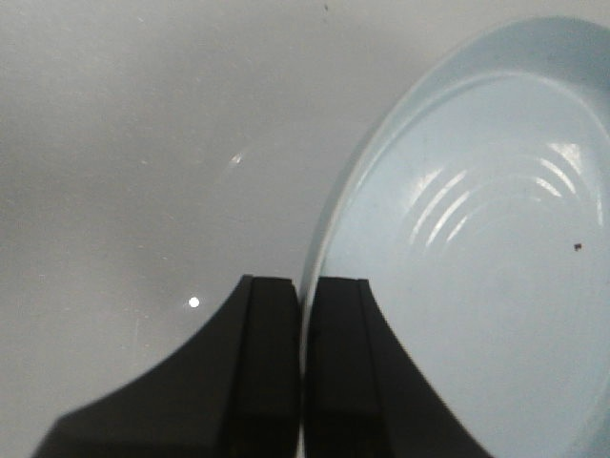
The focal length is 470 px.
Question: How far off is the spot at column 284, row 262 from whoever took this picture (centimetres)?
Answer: 21.3 centimetres

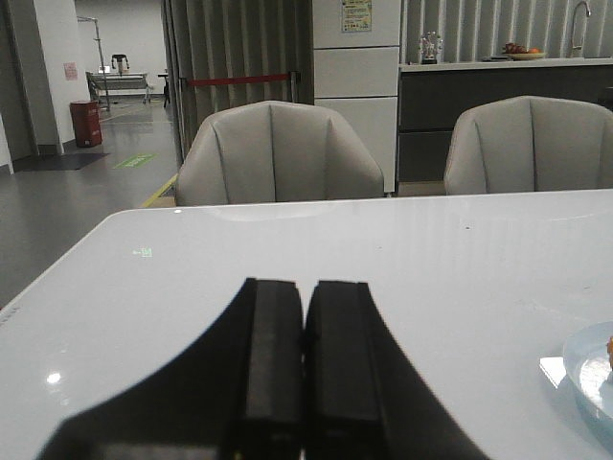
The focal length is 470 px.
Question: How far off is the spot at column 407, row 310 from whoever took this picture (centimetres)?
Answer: 52.3 centimetres

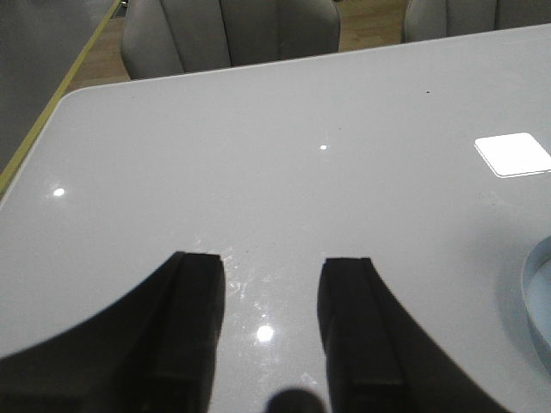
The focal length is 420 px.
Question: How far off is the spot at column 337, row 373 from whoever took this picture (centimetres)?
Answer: 8.1 centimetres

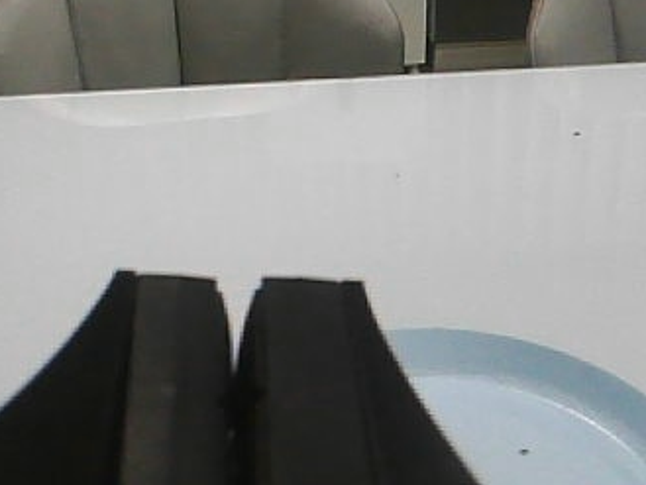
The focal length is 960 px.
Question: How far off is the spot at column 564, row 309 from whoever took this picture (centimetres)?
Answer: 52.9 centimetres

